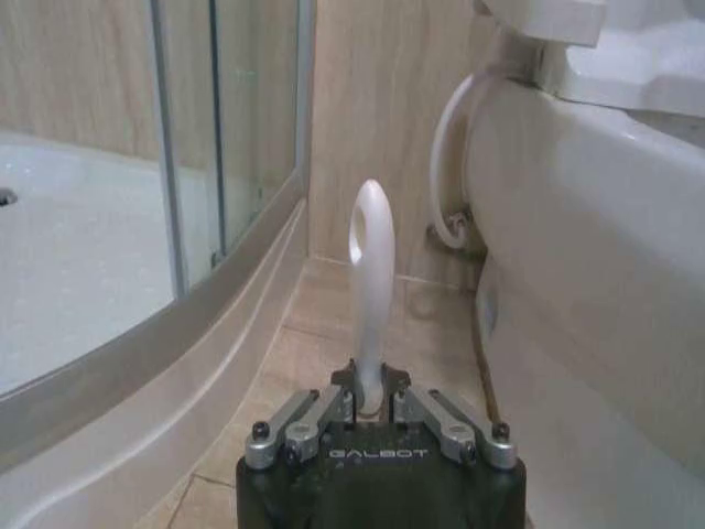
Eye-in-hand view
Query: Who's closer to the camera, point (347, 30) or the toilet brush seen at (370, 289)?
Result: the toilet brush seen at (370, 289)
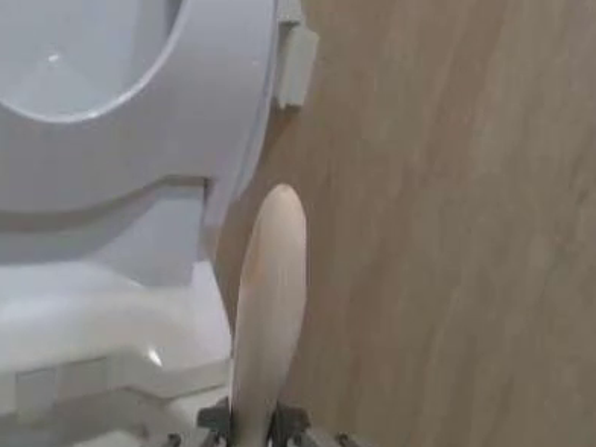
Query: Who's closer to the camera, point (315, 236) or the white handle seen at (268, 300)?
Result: the white handle seen at (268, 300)
